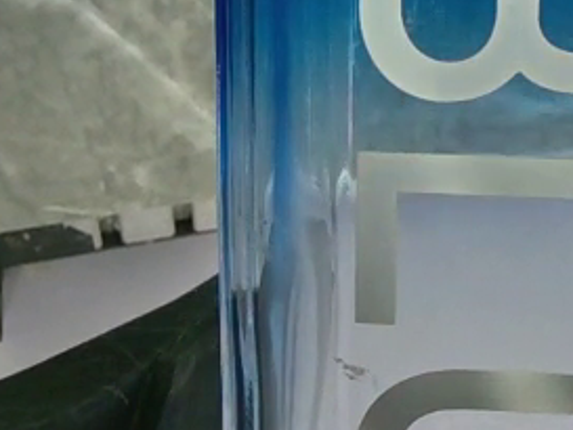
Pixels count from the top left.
Question: What's the camera depth reading for the point at 24,126 in inches?
Answer: approx. 13.8 inches

Question: Where along the depth axis is the point at 446,332, counting from the camera in inches?
Answer: approx. 3.7 inches

Question: what depth is the point at 246,422 at
Measure in inches.
Answer: approx. 4.1 inches

Question: which one is more distant the point at 139,15 or the point at 336,282
Answer: the point at 139,15

Question: From this vantage point, how far off is the point at 246,198 in inches?
Answer: approx. 3.9 inches

